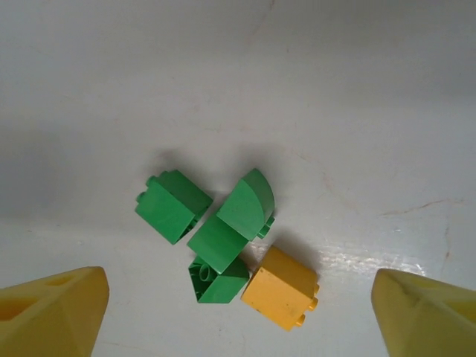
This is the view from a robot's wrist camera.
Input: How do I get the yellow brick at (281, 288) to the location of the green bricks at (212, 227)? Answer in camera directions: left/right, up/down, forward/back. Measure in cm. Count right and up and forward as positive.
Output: (-4.5, 3.7, 1.4)
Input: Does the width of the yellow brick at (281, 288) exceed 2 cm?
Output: Yes
